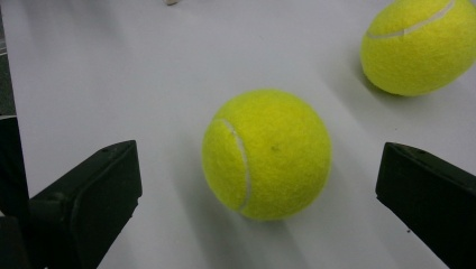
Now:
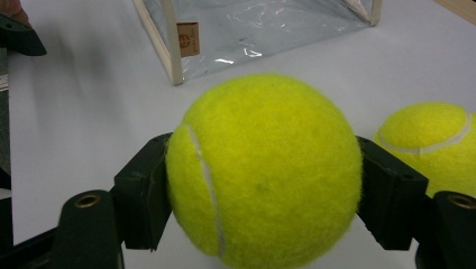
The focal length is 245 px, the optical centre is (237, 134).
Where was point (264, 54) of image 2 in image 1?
out of view
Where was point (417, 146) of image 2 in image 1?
[401, 28]
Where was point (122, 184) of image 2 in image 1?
on the gripper
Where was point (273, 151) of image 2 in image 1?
moved
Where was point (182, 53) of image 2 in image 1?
out of view
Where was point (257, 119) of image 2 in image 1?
moved
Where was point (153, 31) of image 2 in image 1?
out of view
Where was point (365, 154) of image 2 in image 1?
on the gripper
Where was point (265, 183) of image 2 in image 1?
moved
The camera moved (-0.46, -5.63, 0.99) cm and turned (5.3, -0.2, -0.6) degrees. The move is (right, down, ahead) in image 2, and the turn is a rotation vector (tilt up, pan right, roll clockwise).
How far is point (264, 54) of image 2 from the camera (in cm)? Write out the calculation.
In image 1: out of view, so can't triangulate
Depth by eye ≈ 26.1 cm
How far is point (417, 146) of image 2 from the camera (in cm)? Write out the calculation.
In image 1: (401, 28)
Lens distortion: small
Without the rotation = (401, 28) rotated by (-5.3, 0.2, 0.6) degrees = (398, 55)
Disparity in y = 55 - 146 = -91 px
Pixels from centre = 55 - 134 = -79 px
Depth = (focal length * move down - pixels from centre * move ahead) / disparity = (245 * (-5.63) - (-79) * 0.99) / (-91) = (-1379.35 - (-78.21)) / (-91) = -1301.14 / (-91) = 14.3 cm
